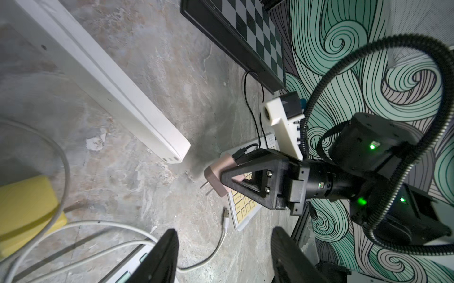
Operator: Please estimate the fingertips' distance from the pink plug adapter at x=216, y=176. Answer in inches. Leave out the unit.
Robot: 4.4
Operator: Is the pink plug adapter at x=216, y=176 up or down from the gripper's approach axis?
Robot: down
